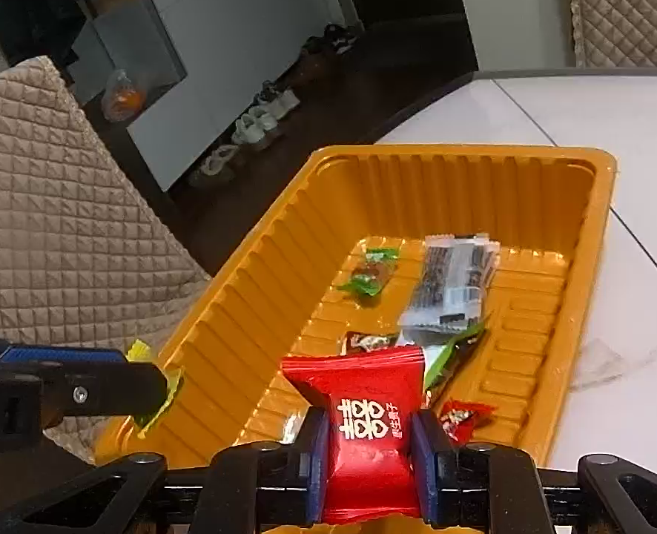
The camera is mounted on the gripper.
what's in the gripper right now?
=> It's holding a red packet with white characters on it between its jaws.
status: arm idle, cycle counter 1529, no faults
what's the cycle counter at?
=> 1529
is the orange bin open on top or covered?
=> open on top
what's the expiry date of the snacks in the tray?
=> Can't tell, no expiry date is readable in the photo.
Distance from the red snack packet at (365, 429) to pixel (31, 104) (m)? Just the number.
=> 0.85
